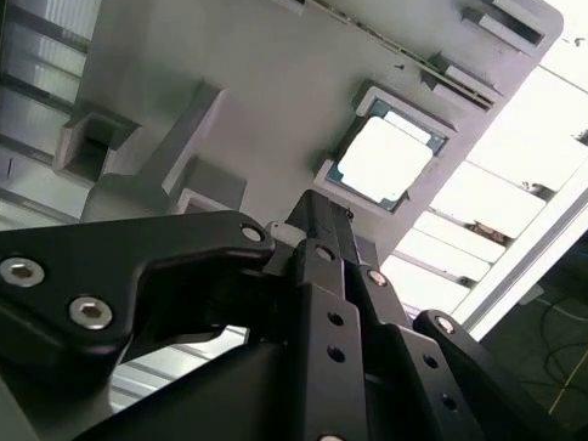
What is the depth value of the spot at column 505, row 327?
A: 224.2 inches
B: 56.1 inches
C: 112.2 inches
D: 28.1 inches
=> B
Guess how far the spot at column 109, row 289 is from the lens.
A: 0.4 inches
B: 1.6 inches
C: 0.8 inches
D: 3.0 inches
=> D
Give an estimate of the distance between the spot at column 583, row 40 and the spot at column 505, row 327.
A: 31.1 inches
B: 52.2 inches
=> B
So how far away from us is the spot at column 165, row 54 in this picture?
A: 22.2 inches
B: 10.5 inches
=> B
